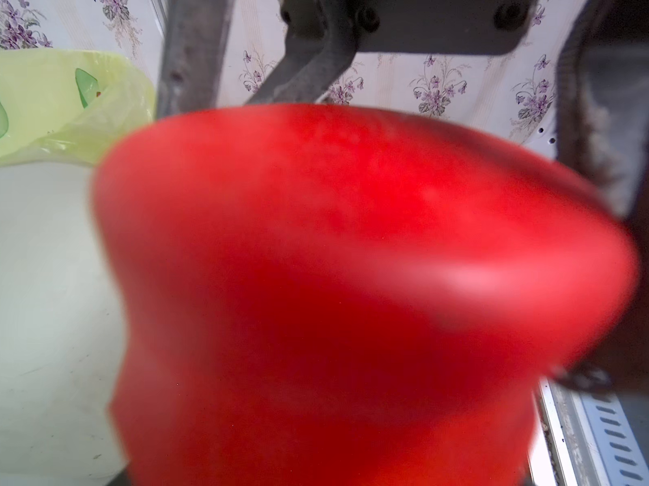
<question>Of point (x=11, y=389) and point (x=54, y=141), is the latter farther from the camera?
a. Yes b. No</question>
<answer>b.</answer>
<question>Taking depth into account, what's the distance between point (x=17, y=290) and point (x=583, y=459)?
a. 70 centimeters b. 48 centimeters</question>
<answer>b.</answer>
<question>Ranking point (x=583, y=459) and point (x=61, y=114) by distance from the camera, which comes out farther?
a. point (x=61, y=114) b. point (x=583, y=459)</question>
<answer>b.</answer>
<question>What's the camera depth reading for point (x=17, y=290)?
a. 12 centimeters b. 22 centimeters</question>
<answer>a.</answer>
<question>is the camera less than 10 centimeters away from point (x=568, y=429)
a. No b. Yes</question>
<answer>a.</answer>
